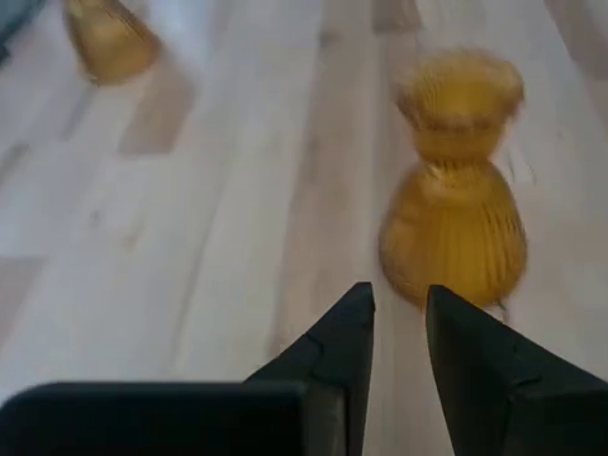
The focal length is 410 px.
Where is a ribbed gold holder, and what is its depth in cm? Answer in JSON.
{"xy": [117, 46], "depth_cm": 31.9}
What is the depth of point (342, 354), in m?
0.07
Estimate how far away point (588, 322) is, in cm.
16.4
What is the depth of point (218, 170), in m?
0.25
